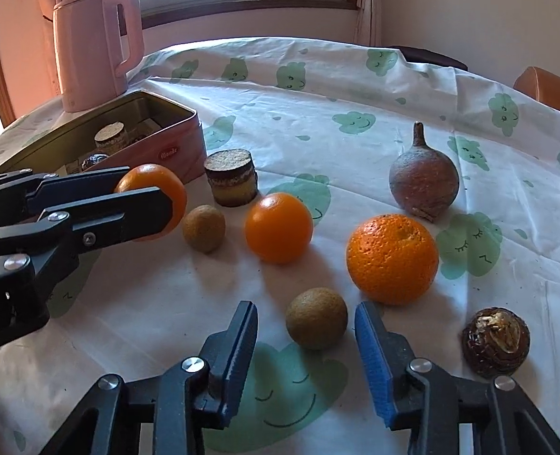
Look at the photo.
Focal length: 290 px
What's the camera's distance to the spot at column 539, row 347 in centimeters? No need to be exact. Format: JSON

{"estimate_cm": 10}

quick check: the spot at column 282, row 329 or the spot at column 101, row 225 closer to cam? Format: JSON

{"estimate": "spot at column 101, row 225"}

Is the gap between the camera and the spot at column 237, row 449 smaller than 5 centimetres? Format: JSON

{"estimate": false}

Work out how far the spot at column 346, row 375 is from the camera's viewpoint. [centimeters] No need to be exact. Format: JSON

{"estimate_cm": 11}

how far is the spot at column 237, row 449 from the spot at column 346, row 375 in real life
[centimeters] No need to be exact. Format: JSON

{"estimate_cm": 6}

